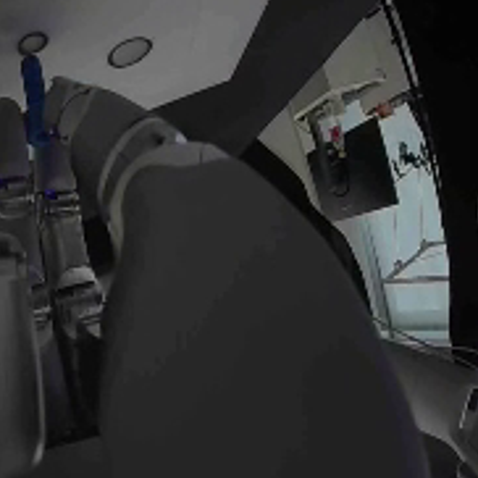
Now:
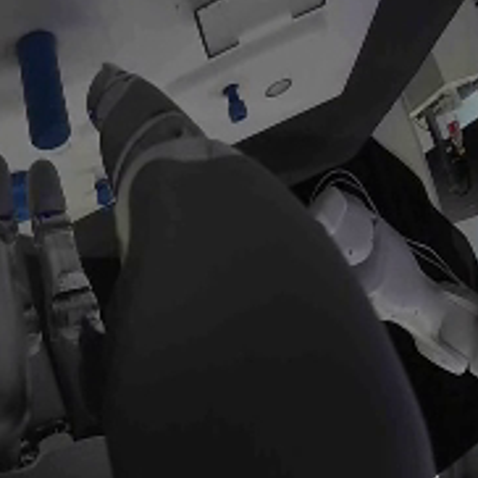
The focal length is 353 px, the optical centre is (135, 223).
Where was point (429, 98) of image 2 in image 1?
[313, 102]
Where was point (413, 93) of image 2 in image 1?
[301, 98]
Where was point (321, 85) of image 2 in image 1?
[203, 61]
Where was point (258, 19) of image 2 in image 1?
out of view
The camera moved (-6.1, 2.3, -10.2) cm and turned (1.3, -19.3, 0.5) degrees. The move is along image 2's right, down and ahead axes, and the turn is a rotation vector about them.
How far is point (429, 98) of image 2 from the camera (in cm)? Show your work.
Same point in image 1: (313, 102)
Lens distortion: too large to triangulate
Depth ≈ 124.2 cm
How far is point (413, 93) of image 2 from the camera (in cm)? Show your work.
Same point in image 1: (301, 98)
Lens distortion: too large to triangulate
Depth ≈ 131.1 cm
